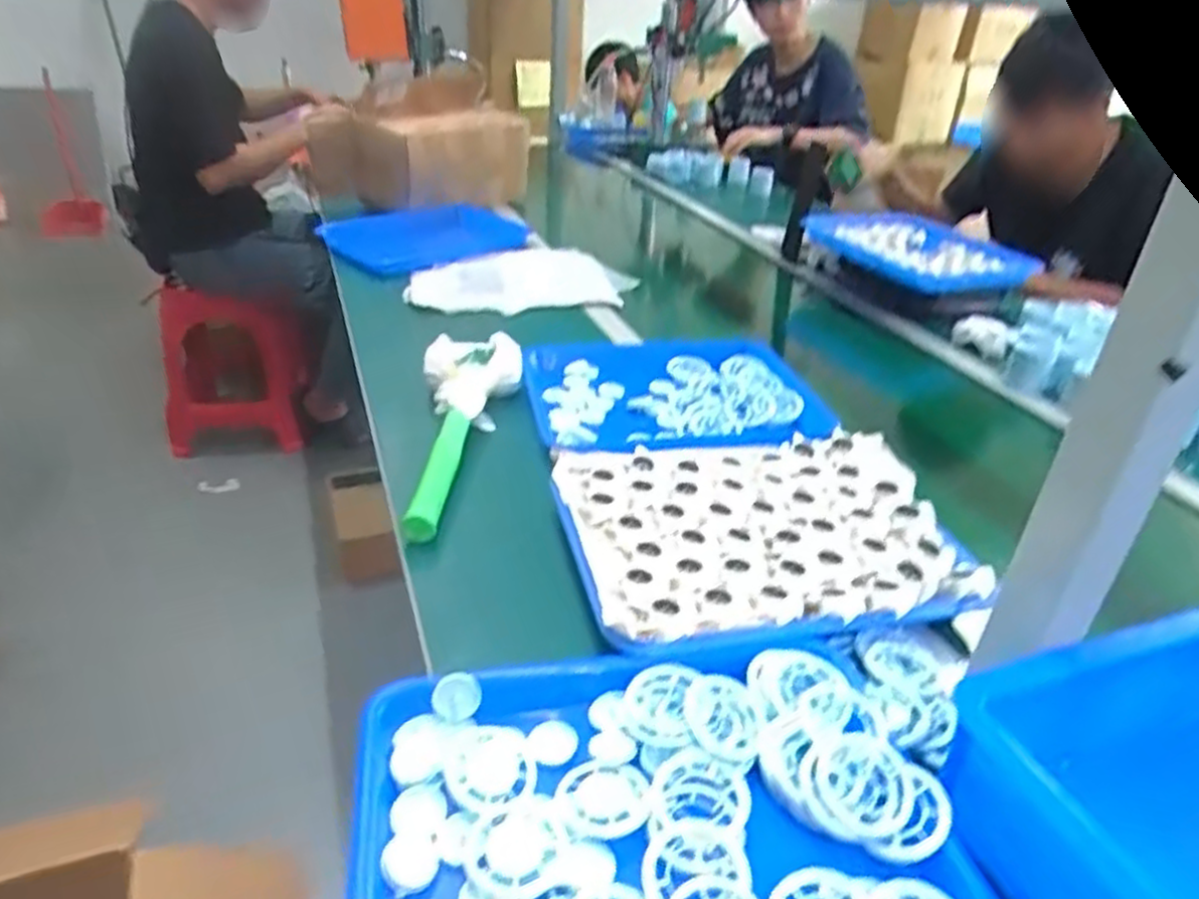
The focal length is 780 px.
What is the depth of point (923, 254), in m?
1.315
